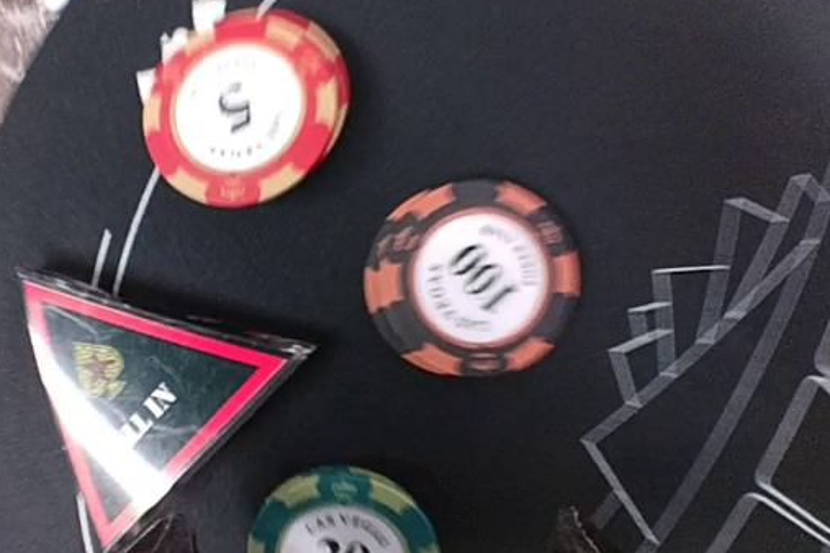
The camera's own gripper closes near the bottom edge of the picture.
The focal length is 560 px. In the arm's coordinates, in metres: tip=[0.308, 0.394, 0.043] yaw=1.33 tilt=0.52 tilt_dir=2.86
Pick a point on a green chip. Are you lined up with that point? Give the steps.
Green chip: at (344, 552)
Where the gripper would land: (372, 529)
Error right in the image ≈ -0.006 m
Error up in the image ≈ -0.006 m
Image right, in the arm's axes = (cos(yaw), sin(yaw)) = (cos(1.33), sin(1.33)) = (0.238, 0.971)
Image up, in the arm's axes = (-sin(yaw), cos(yaw)) = (-0.971, 0.238)
Move = error right · image right + error up · image up = -0.006 · (0.238, 0.971) + (-0.006) · (-0.971, 0.238) = (0.004, -0.007) m
Target = tip + move = (0.308, 0.394) + (0.004, -0.007) = (0.312, 0.387) m
Length of the move = √(0.004² + (-0.007)²) = 0.008 m
Lined up (within 0.02 m)? 0.008 < 0.02, so yes
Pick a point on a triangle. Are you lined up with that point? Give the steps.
Triangle: at (141, 398)
Where the gripper would land: (372, 529)
Error right in the image ≈ -0.048 m
Error up in the image ≈ 0.026 m
Image right, in the arm's axes = (cos(yaw), sin(yaw)) = (cos(1.33), sin(1.33)) = (0.238, 0.971)
Image up, in the arm's axes = (-sin(yaw), cos(yaw)) = (-0.971, 0.238)
Move = error right · image right + error up · image up = -0.048 · (0.238, 0.971) + 0.026 · (-0.971, 0.238) = (-0.037, -0.040) m
Target = tip + move = (0.308, 0.394) + (-0.037, -0.040) = (0.271, 0.354) m
Length of the move = √((-0.037)² + (-0.040)²) = 0.054 m
Lined up (within 0.02 m)? 0.054 ≥ 0.02, so no
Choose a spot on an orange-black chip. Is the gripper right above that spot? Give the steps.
Orange-black chip: at (472, 275)
Where the gripper would land: (372, 529)
Error right in the image ≈ 0.019 m
Error up in the image ≈ 0.051 m
Image right, in the arm's axes = (cos(yaw), sin(yaw)) = (cos(1.33), sin(1.33)) = (0.238, 0.971)
Image up, in the arm's axes = (-sin(yaw), cos(yaw)) = (-0.971, 0.238)
Move = error right · image right + error up · image up = 0.019 · (0.238, 0.971) + 0.051 · (-0.971, 0.238) = (-0.045, 0.031) m
Target = tip + move = (0.308, 0.394) + (-0.045, 0.031) = (0.263, 0.425) m
Length of the move = √((-0.045)² + 0.031²) = 0.055 m
Lined up (within 0.02 m)? 0.055 ≥ 0.02, so no
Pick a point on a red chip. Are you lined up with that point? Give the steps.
Red chip: at (246, 103)
Where the gripper would land: (372, 529)
Error right in the image ≈ -0.025 m
Error up in the image ≈ 0.085 m
Image right, in the arm's axes = (cos(yaw), sin(yaw)) = (cos(1.33), sin(1.33)) = (0.238, 0.971)
Image up, in the arm's axes = (-sin(yaw), cos(yaw)) = (-0.971, 0.238)
Move = error right · image right + error up · image up = -0.025 · (0.238, 0.971) + 0.085 · (-0.971, 0.238) = (-0.088, -0.004) m
Target = tip + move = (0.308, 0.394) + (-0.088, -0.004) = (0.220, 0.390) m
Length of the move = √((-0.088)² + (-0.004)²) = 0.088 m
Lined up (within 0.02 m)? 0.088 ≥ 0.02, so no
